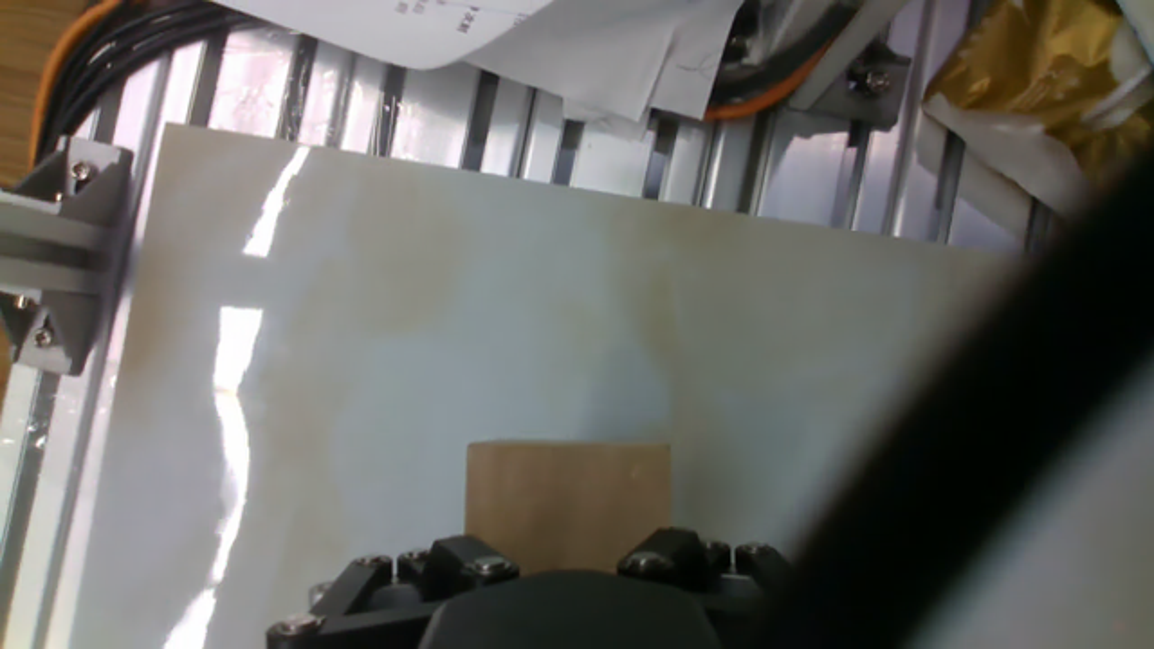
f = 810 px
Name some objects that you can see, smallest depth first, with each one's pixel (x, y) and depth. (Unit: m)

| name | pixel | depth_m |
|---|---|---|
| gold foil wrapper | [1068, 67] | 0.320 |
| white paper sheet | [684, 83] | 0.325 |
| white paper sheet | [608, 56] | 0.327 |

